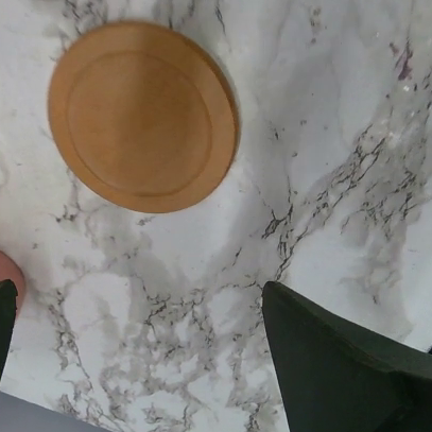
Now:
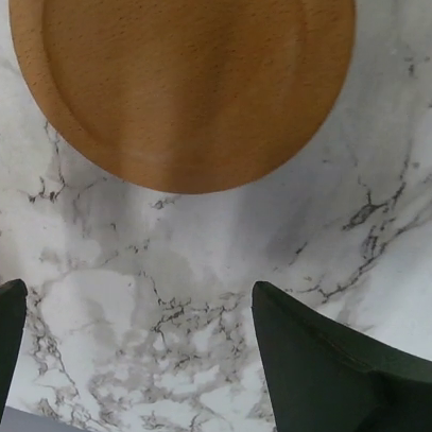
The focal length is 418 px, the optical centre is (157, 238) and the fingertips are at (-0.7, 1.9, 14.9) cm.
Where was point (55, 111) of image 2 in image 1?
[73, 162]
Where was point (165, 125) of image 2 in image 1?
[138, 168]
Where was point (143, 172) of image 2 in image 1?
[129, 199]
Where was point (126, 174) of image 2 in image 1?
[119, 201]
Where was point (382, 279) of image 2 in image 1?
[297, 274]
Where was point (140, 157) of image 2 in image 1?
[126, 189]
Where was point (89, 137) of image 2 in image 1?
[94, 177]
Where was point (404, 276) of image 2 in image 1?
[311, 272]
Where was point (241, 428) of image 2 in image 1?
[224, 418]
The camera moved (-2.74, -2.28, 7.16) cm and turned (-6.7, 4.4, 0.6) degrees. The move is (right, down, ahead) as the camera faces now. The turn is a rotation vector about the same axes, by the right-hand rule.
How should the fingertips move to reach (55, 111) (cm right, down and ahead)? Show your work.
Same point in image 1: (73, 162)
Lens distortion: small
Without the rotation = (73, 162) rotated by (6.7, -4.4, -0.6) degrees = (35, 109)
Disparity in x = 35 - 55 = -20 px
Pixels from centre = 35 - 157 = -122 px
Depth = (focal length × move right - pixels from centre × move ahead) / disparity = (418 × (-2.74) - (-122) × 7.16) / (-20) = (-1145.32 - (-873.52)) / (-20) = -271.8 / (-20) = 13.6 cm
Right of the camera = (x - centre x) × depth / focal length = (55 - 157) × 13.6 / 418 = -3.3 cm
Down from the camera = (y - centre y) × depth / focal length = (111 - 238) × 13.6 / 418 = -4.1 cm
Offset = (right, down, depth) - fingertips = (-3.3, -4.1, 13.6) - (-0.7, 1.9, 14.9) = (-2.6, -6.0, -1.3) cm
Is that point where the fingertips would close? no
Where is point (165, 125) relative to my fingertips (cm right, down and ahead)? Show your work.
Same point in image 1: (138, 168)
Lens distortion: small
Without the rotation = (138, 168) rotated by (6.7, -4.4, -0.6) degrees = (104, 116)
Disparity in x = 104 - 165 = -61 px
Pixels from centre = 104 - 157 = -53 px
Depth = (focal length × move right - pixels from centre × move ahead) / disparity = (418 × (-2.74) - (-53) × 7.16) / (-61) = (-1145.32 - (-379.48)) / (-61) = -765.84 / (-61) = 12.6 cm
Right of the camera = (x - centre x) × depth / focal length = (165 - 157) × 12.6 / 418 = 0.2 cm
Down from the camera = (y - centre y) × depth / focal length = (125 - 238) × 12.6 / 418 = -3.4 cm
Offset = (right, down, depth) - fingertips = (0.2, -3.4, 12.6) - (-0.7, 1.9, 14.9) = (0.9, -5.3, -2.3) cm
Is that point where the fingertips would close? no
